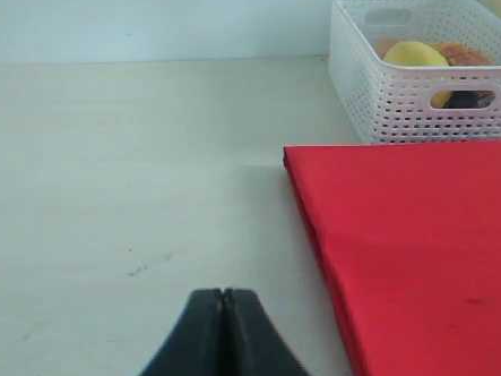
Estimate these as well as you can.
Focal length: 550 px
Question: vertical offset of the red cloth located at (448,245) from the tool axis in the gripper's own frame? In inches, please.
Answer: down: 4.0in

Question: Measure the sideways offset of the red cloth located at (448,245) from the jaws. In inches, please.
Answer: right: 5.9in

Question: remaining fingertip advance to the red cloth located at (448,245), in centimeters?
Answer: around 23.8cm

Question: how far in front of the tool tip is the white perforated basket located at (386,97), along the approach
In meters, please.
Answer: around 0.356m

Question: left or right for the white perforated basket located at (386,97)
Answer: right

